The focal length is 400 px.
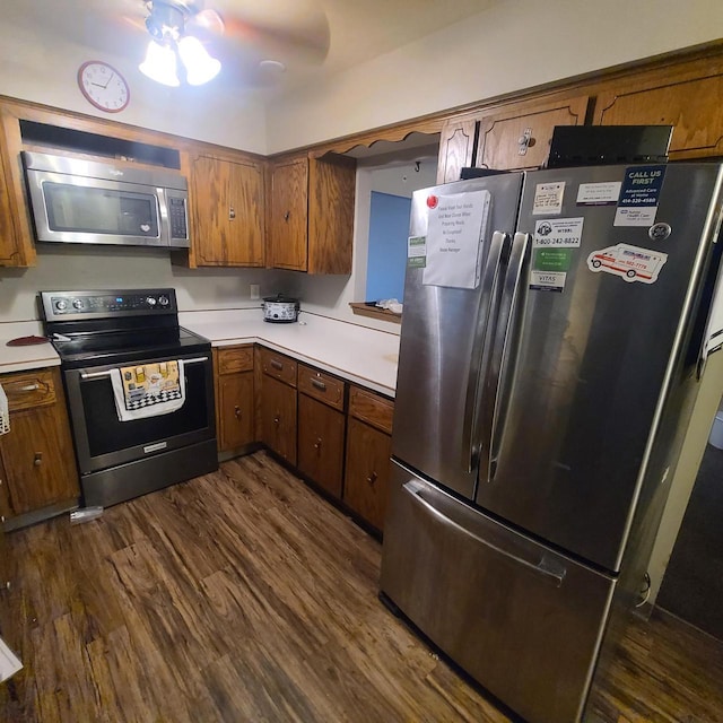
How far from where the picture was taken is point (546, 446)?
109cm

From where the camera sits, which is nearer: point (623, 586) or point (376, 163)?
point (623, 586)

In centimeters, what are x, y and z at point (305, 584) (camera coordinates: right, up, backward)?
(-26, -103, -183)

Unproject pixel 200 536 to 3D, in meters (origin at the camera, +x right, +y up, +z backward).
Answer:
(-0.85, -0.92, -2.09)

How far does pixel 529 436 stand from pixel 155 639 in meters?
1.60

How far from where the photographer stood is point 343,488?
2.23 metres

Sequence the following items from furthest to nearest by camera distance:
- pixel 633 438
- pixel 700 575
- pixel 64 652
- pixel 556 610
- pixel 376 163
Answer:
pixel 376 163
pixel 700 575
pixel 64 652
pixel 556 610
pixel 633 438

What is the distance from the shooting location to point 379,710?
1.35m

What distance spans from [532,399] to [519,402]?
39 millimetres

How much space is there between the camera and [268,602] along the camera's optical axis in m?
1.73

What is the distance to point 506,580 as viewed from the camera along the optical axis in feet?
4.04

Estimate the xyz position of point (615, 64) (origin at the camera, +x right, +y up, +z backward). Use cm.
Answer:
(82, 96, -128)

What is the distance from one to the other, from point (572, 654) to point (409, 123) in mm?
2172

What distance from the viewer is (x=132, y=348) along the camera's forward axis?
2.26 meters

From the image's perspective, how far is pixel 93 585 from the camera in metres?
1.76

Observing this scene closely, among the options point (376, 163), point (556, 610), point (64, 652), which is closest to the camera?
point (556, 610)

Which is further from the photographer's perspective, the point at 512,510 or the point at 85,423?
the point at 85,423

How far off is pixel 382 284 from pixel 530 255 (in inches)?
99.0

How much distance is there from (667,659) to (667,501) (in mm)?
620

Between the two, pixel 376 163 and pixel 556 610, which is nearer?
pixel 556 610

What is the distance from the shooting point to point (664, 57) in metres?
1.20

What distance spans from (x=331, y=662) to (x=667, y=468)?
1.39m

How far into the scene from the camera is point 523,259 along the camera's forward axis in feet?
3.43
